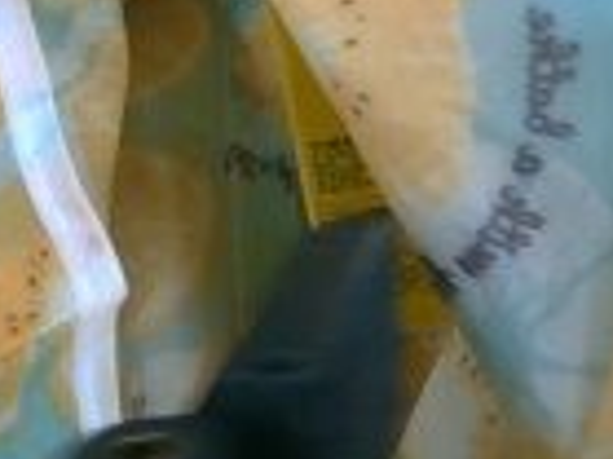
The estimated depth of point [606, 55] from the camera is 0.10 metres.
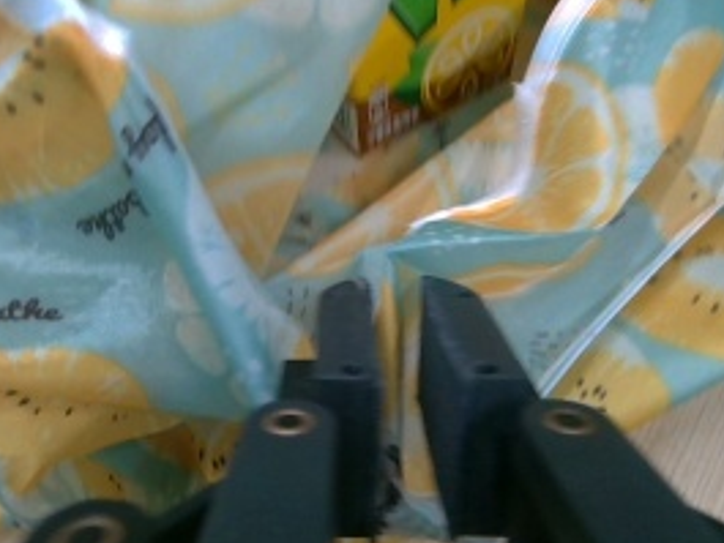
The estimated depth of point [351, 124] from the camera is 0.18 metres.
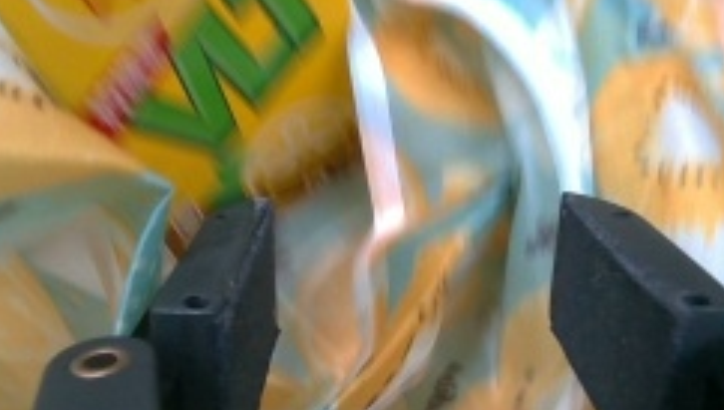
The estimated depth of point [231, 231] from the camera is 0.09 metres.
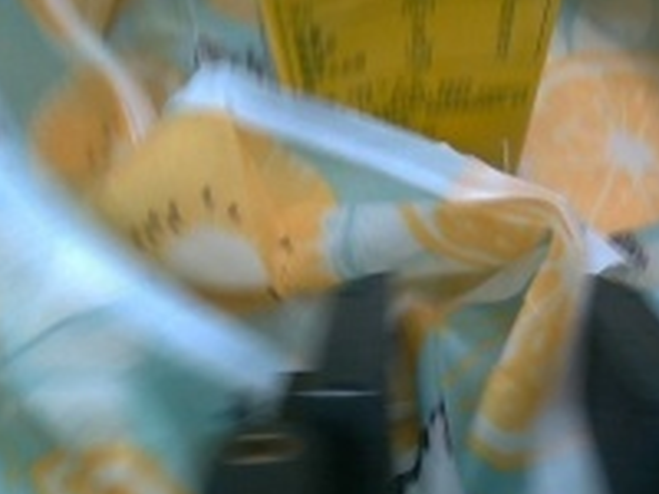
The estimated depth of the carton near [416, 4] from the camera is 0.10 metres.
